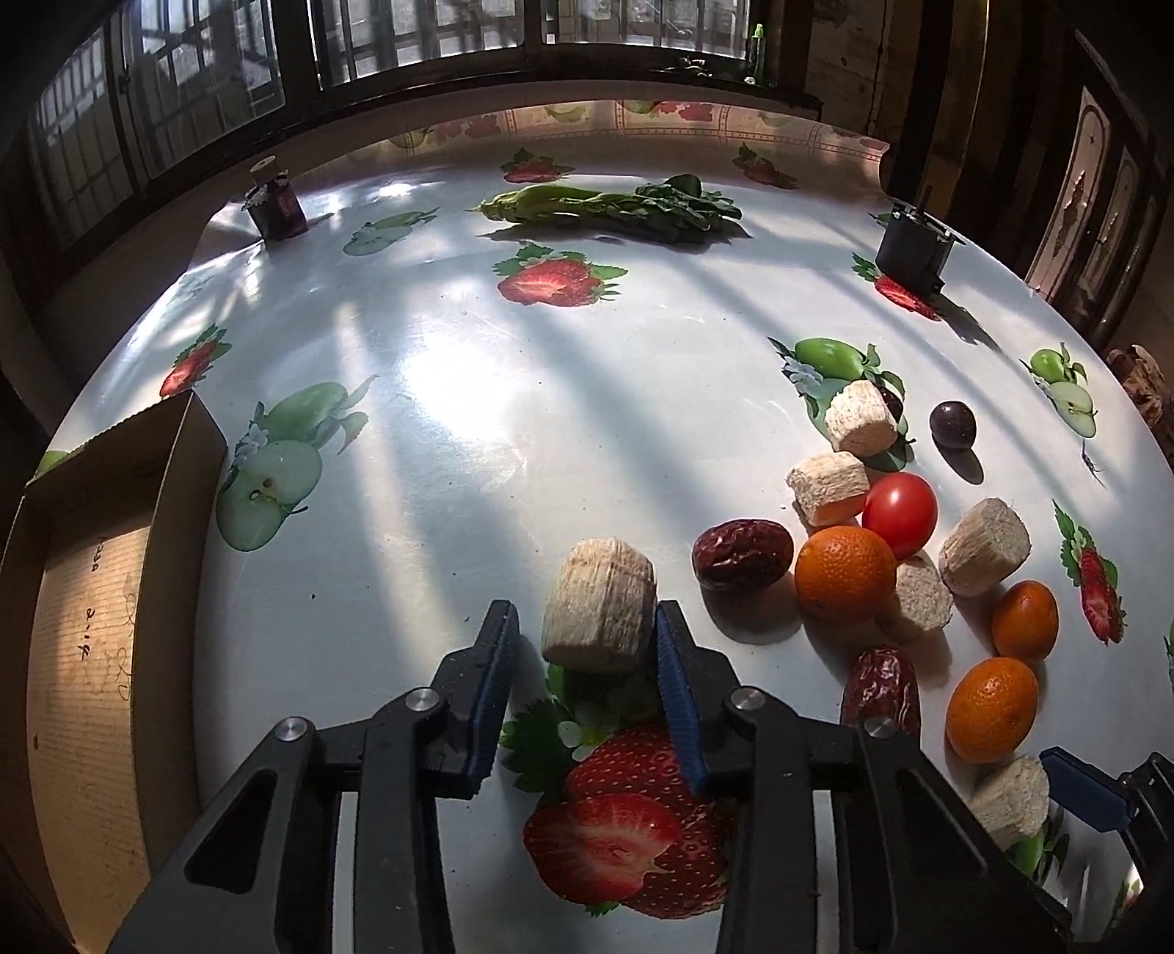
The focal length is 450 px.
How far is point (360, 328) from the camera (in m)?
0.22
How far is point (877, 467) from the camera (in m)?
0.16
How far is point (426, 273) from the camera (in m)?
0.25
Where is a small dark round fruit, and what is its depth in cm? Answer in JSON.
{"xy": [952, 424], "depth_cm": 15.5}
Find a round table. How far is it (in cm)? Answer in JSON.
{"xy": [455, 412], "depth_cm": 17.6}
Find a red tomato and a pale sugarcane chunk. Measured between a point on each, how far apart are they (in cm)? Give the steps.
Red tomato: pixel (899, 514), depth ≈ 11.9 cm
Pale sugarcane chunk: pixel (599, 605), depth ≈ 10.8 cm
Gap in the image plane ≈ 10.0 cm
Depth gap = 11.9 − 10.8 = 1.1 cm
Straight-line distance = √(gap in the image plane² + depth gap²) = √(10.0² + 1.1²) = 10.1 cm
